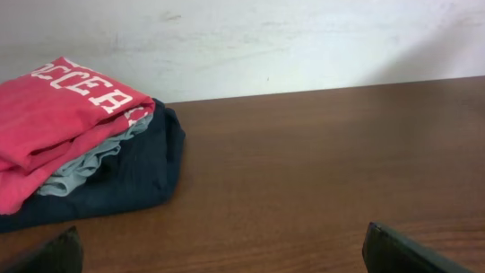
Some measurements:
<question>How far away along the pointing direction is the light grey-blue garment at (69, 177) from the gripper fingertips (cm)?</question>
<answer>19.4</answer>
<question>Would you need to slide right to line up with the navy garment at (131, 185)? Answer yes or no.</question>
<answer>no</answer>
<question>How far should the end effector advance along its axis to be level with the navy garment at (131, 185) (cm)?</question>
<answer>20.5</answer>
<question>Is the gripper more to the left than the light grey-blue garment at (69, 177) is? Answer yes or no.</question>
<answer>no</answer>
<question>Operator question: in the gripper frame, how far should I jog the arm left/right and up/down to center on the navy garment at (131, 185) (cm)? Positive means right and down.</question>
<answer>[-10.8, 12.6]</answer>
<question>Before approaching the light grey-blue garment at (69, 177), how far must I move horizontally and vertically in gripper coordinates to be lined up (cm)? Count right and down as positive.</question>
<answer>[-17.0, 10.8]</answer>
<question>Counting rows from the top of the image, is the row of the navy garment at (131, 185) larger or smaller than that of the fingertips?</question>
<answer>smaller</answer>
